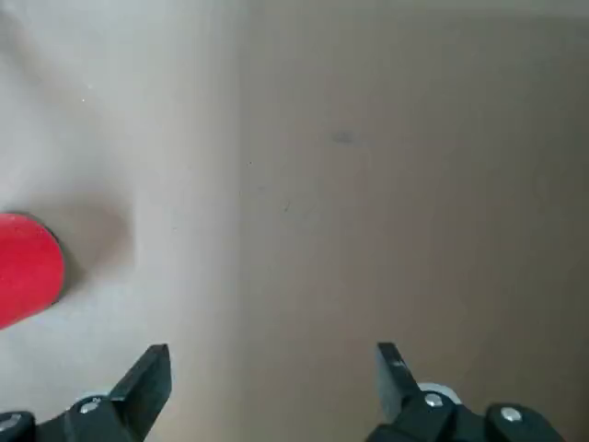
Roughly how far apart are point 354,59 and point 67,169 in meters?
0.530

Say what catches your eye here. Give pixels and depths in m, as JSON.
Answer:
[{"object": "trash can", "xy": [28, 277], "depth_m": 0.538}]

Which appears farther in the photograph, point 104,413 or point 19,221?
point 19,221

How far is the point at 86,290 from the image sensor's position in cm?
63.6

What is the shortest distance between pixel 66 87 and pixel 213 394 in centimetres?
60.0

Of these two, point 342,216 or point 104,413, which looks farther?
point 342,216

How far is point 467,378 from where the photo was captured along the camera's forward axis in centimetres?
65.4

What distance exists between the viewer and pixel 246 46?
59.8 centimetres

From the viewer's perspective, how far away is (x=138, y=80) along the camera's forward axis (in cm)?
60.2

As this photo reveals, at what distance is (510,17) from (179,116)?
0.585 metres

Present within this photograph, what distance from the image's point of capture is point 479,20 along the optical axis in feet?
1.954

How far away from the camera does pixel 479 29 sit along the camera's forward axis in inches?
23.50

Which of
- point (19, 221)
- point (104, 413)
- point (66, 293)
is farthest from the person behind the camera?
point (66, 293)

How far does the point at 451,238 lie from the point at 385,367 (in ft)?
1.814

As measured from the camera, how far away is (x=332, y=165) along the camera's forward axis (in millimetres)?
617

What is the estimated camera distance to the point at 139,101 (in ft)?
1.986

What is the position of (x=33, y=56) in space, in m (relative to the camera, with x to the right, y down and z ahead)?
(-0.443, -0.280, 0.598)

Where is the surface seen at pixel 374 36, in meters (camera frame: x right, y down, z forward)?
(0.132, -0.314, 0.597)
